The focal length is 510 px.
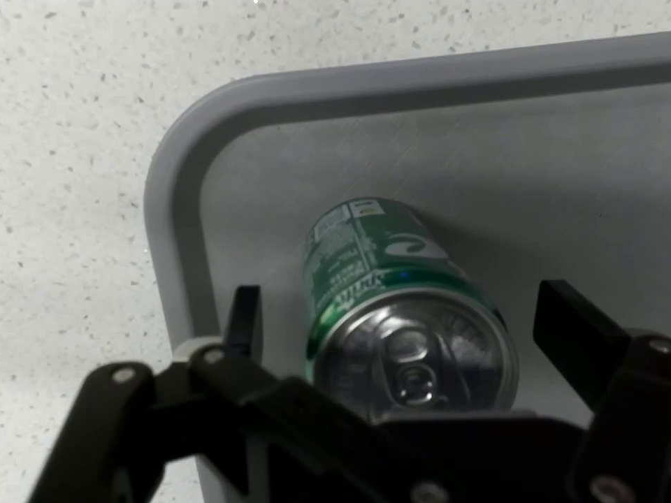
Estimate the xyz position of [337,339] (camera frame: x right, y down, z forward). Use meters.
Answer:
(0.000, 0.023, 0.132)

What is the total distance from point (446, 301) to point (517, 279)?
0.423ft

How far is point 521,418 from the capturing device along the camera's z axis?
0.095 metres

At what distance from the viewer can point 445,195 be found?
229mm

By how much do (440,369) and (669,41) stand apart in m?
0.163

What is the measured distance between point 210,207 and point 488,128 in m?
0.124

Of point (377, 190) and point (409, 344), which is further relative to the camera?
point (377, 190)

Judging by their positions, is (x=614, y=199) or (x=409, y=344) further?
(x=614, y=199)

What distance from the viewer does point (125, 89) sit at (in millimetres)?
204

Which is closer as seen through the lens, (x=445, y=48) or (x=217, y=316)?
(x=445, y=48)

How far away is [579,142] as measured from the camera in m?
0.227

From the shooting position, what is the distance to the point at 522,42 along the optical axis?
0.212 metres

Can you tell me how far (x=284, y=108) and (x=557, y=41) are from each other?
0.377 ft

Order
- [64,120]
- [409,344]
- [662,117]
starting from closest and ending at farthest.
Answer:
[409,344], [64,120], [662,117]

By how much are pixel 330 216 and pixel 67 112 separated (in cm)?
11.7

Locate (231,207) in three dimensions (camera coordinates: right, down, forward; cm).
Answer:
(-4.6, -2.0, 22.2)

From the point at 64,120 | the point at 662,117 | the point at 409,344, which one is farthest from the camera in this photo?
the point at 662,117

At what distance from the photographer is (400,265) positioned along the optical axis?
0.139 m

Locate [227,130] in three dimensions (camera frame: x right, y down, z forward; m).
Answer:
(-0.044, -0.049, 0.205)

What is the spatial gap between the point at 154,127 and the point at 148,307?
84 mm

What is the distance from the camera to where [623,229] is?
0.243 metres

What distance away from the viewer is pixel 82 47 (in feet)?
0.645

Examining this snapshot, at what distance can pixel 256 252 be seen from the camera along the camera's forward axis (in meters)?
0.230
